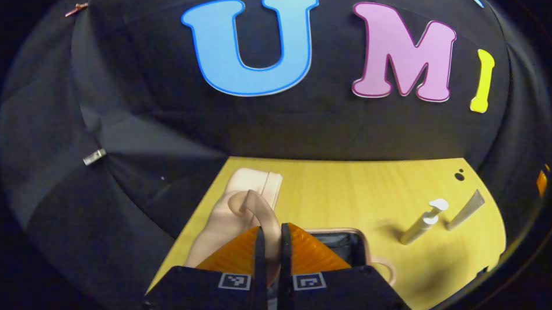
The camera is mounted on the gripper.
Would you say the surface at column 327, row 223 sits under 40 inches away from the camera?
yes
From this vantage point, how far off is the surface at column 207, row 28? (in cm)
approx. 33.8 centimeters
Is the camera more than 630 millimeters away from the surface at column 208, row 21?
no
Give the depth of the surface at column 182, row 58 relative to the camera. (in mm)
approx. 409 millimeters
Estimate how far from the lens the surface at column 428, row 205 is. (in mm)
approx. 444 millimeters
